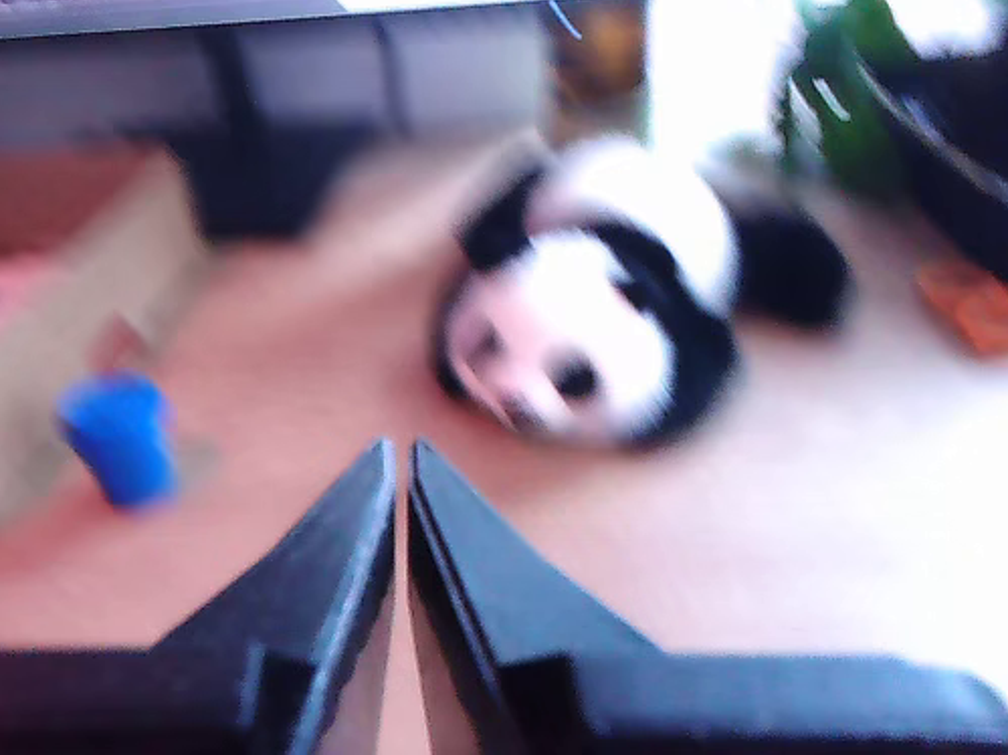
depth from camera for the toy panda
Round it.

The camera depth at the toy panda is 31 centimetres.

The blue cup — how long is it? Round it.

The span of the blue cup along its longest direction is 5 centimetres.

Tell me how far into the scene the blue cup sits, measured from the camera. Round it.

The camera sees the blue cup at a depth of 32 centimetres.

